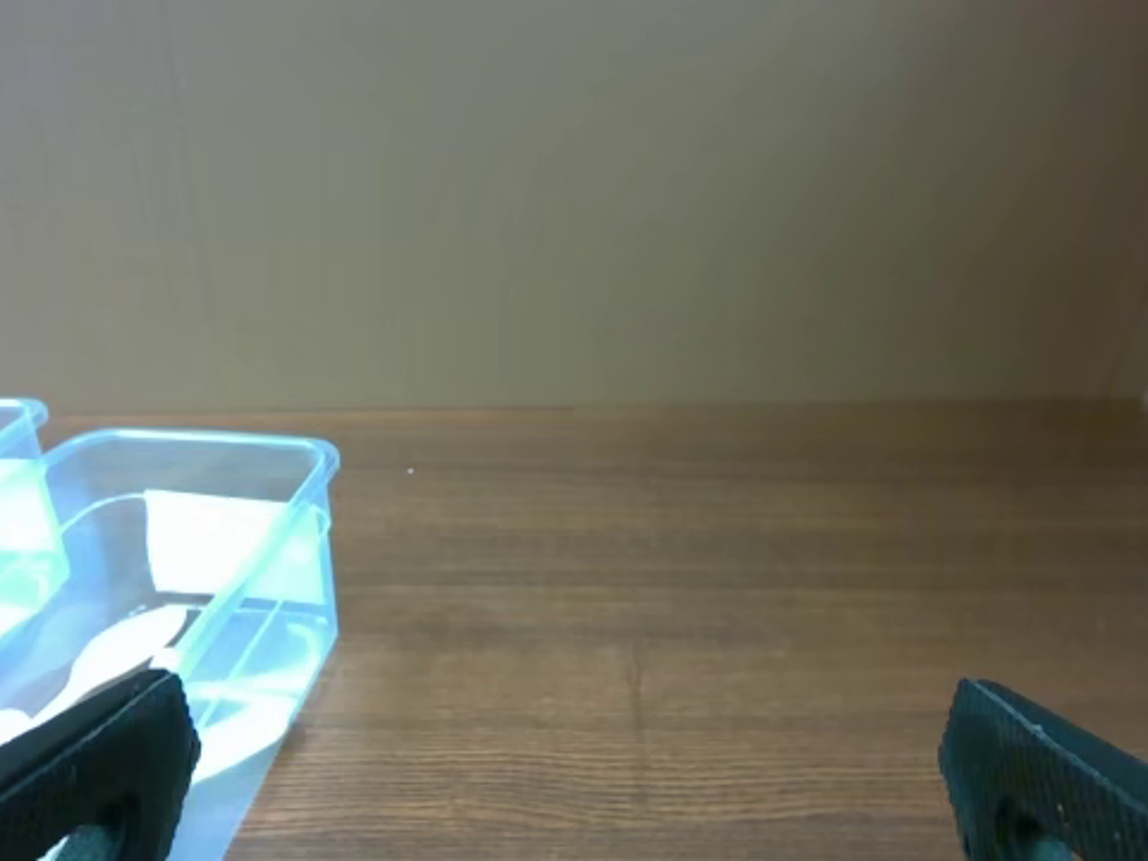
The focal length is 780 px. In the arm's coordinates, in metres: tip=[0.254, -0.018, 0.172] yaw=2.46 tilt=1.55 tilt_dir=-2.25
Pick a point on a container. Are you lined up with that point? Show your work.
Container: pixel (139, 548)
Going straight down, the gripper lands: below the picture
Gap right in the picture ~ -0.211 m
Gap up in the picture ~ 0.250 m
Picture right, in the arm's axes = (cos(yaw), sin(yaw)) = (cos(2.46), sin(2.46)) = (-0.777, 0.630)
Picture up, in the arm's axes = (-sin(yaw), cos(yaw)) = (-0.630, -0.777)
Move = gap right * picture right + gap up * picture up = -0.211 * (-0.777, 0.630) + 0.250 * (-0.630, -0.777) = (0.006, -0.327) m
New position = tip + move = (0.254, -0.018) + (0.006, -0.327) = (0.260, -0.345) m
Length of the move = sqrt(0.006**2 + (-0.327)**2) = 0.327 m
Lined up (within 0.02 m)? 0.327 >= 0.02, so no
